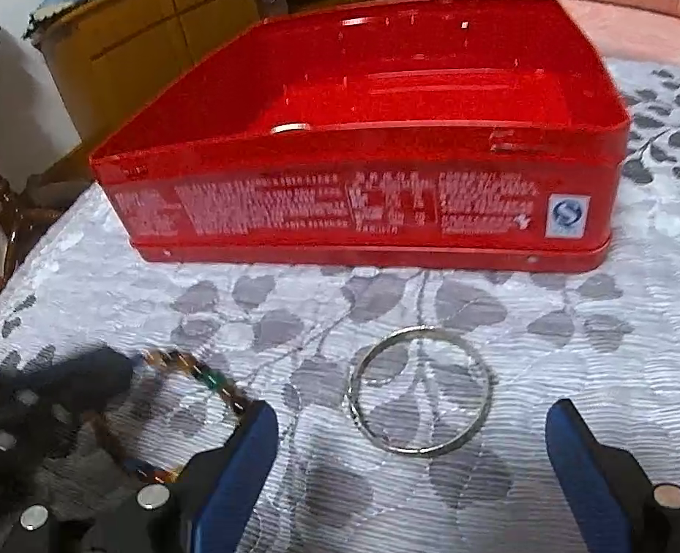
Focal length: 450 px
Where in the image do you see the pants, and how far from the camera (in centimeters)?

Not in this picture

Let me check the distance from the point at (255, 22) to the point at (80, 8). I need it in centimeters. Number only.

77.0

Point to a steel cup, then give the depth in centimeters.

Steel cup not found

Estimate depth: the point at (53, 182). I need it in centimeters. Number only.

159.3

how far is it the red tin at (353, 211) to the point at (424, 467)
I need it in centimeters. Number only.

9.9

